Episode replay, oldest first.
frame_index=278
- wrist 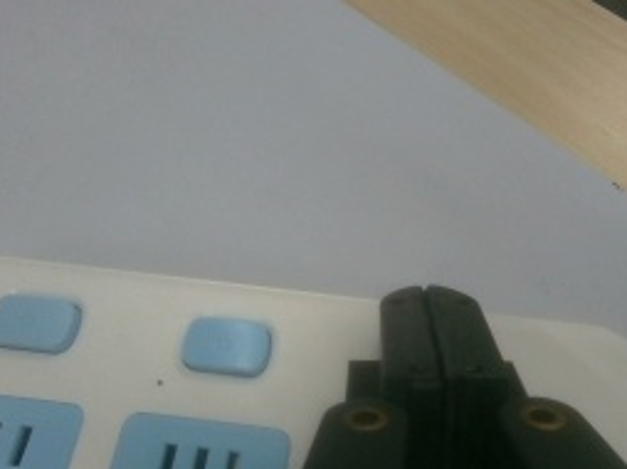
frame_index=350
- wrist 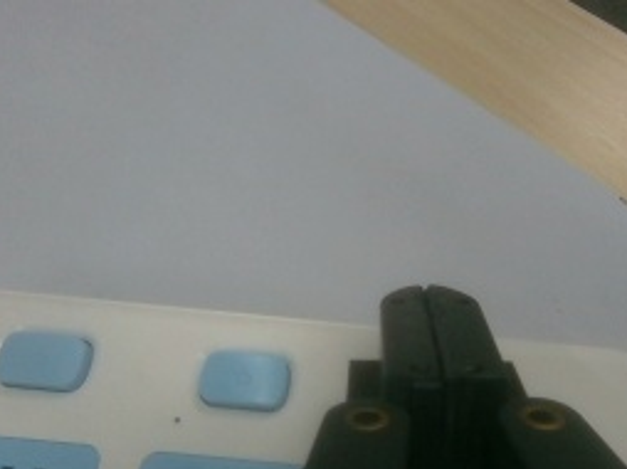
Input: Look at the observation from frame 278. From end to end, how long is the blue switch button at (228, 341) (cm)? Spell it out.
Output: two centimetres
